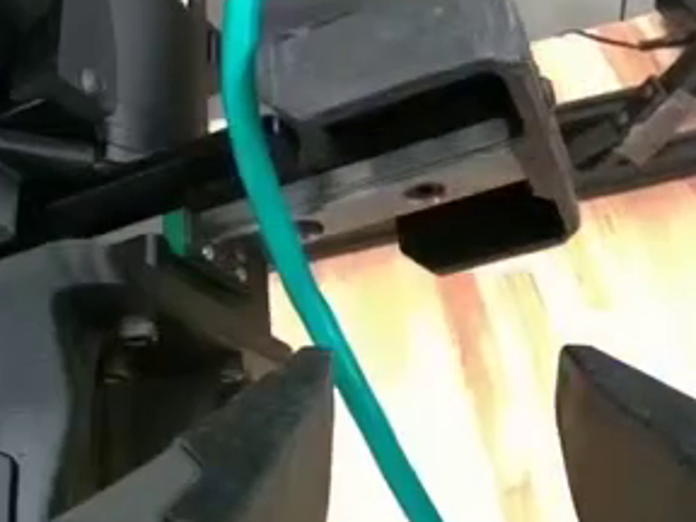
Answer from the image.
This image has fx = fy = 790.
Prompt: How much extra distance from the camera does point (424, 138) have compared with point (281, 397) (mm)?
Response: 31 millimetres

Prompt: Please report the distance between the lens and point (378, 49). Use mm.
Response: 96 millimetres

Prompt: how far is it point (95, 223) to point (677, 49)
Use mm.
Response: 513 millimetres

Prompt: From this vantage point, how far off is point (354, 462) (mm)?
Response: 384 millimetres

Prompt: Estimate how far from the lens point (677, 49) is. Use mm.
Response: 540 millimetres

Prompt: How much distance separates the camera from point (267, 175) (mm)?
Response: 108 millimetres

